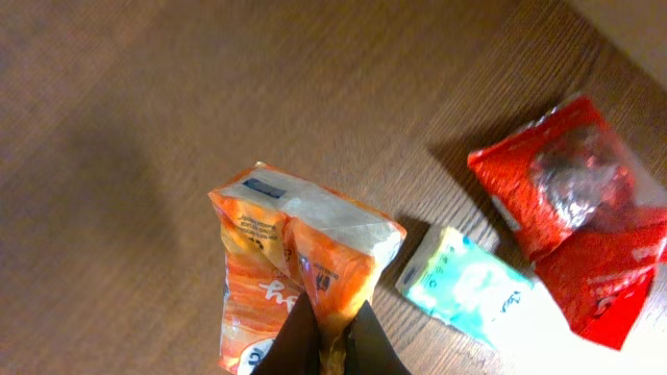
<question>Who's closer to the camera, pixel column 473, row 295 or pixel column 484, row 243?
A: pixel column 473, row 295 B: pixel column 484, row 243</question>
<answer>A</answer>
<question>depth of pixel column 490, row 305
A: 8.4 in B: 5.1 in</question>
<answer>A</answer>
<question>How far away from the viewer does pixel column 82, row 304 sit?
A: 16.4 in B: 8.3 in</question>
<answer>B</answer>
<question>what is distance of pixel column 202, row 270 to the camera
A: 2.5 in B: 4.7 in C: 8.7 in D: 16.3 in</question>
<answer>C</answer>
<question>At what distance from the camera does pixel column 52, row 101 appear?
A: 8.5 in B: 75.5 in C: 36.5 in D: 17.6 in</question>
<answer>A</answer>
